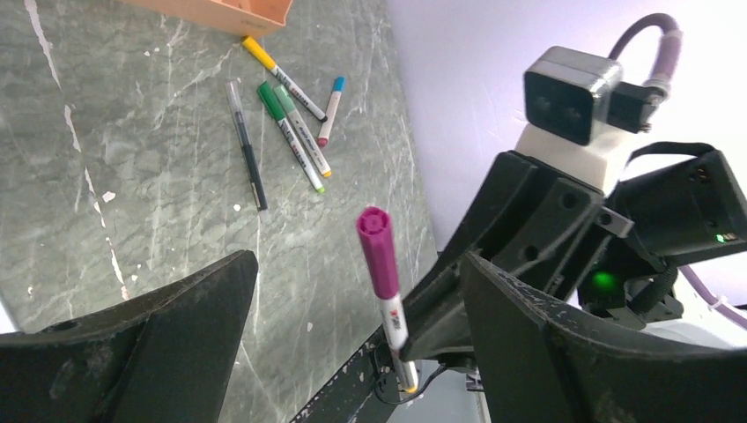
Input: What's the range from the camera to the purple cap located at <374, 220>? A rough figure will do.
Output: 0.13 metres.
Input: Length of the straight line joining the dark pen located at <232, 85> and the yellow cap located at <250, 43>? A rough figure will do.
Output: My estimate is 0.06 metres.
Input: Quick one: depth of the dark pen located at <232, 85>? A rough figure will do.
Output: 0.36 metres.
Input: For my lab report, what is the width of the purple cap located at <374, 220>? A rough figure will do.
Output: About 0.01 metres.
Input: Looking at this photo, what's the depth of the yellow cap located at <250, 43>? A rough figure will do.
Output: 0.39 metres.
